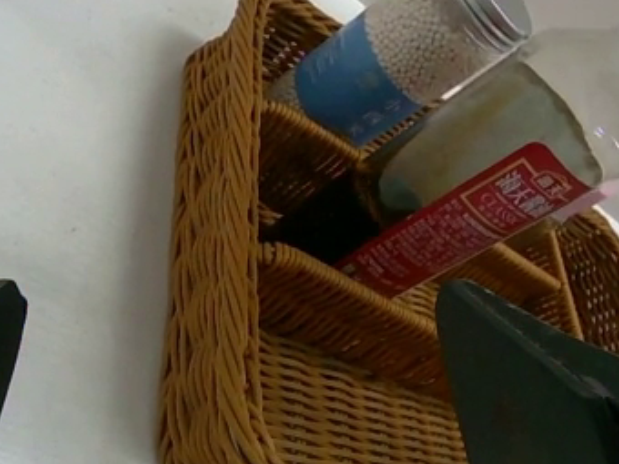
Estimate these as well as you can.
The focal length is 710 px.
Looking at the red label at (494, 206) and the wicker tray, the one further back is the wicker tray.
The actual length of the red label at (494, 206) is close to 10 cm.
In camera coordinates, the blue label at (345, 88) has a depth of 36 cm.
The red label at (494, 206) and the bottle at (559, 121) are 4 cm apart.
